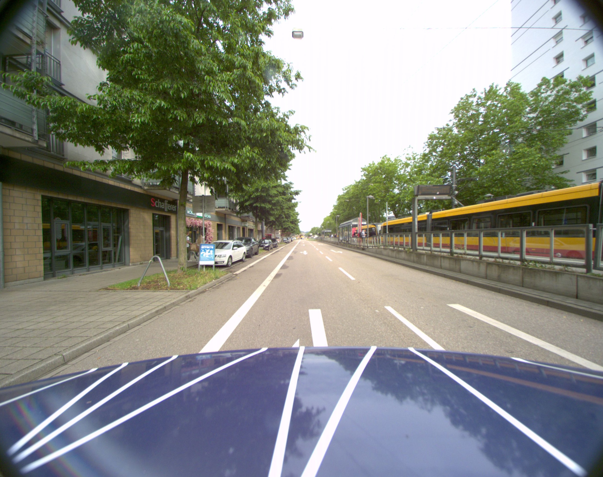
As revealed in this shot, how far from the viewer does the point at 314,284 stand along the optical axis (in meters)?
7.52

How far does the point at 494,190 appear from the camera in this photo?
2577cm

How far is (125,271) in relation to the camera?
33.0 feet

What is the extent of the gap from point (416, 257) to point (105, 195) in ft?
47.5

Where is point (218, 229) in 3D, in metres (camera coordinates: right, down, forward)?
(-9.28, -1.31, 23.39)

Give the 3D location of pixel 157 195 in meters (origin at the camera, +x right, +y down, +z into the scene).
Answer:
(-8.79, -2.76, 12.83)

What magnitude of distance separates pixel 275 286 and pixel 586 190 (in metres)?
12.7

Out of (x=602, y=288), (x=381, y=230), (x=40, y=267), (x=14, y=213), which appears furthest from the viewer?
(x=381, y=230)

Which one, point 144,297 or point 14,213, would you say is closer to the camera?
point 144,297

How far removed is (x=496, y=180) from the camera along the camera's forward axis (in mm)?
25915

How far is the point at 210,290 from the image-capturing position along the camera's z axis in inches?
278

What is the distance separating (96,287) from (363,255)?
1531cm

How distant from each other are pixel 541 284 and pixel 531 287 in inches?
8.7

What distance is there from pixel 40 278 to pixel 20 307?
313 cm

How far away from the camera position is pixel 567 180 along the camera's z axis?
2743cm

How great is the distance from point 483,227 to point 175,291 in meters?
20.3

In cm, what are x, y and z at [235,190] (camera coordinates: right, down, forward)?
(-351, -263, 1110)

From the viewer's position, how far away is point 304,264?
1286cm

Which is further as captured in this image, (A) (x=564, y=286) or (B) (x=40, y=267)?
(B) (x=40, y=267)

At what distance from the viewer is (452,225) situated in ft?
62.3

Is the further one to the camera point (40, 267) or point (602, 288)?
point (40, 267)

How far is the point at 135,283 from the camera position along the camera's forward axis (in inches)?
299

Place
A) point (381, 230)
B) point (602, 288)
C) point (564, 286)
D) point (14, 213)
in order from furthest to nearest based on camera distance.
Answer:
point (381, 230) → point (14, 213) → point (564, 286) → point (602, 288)
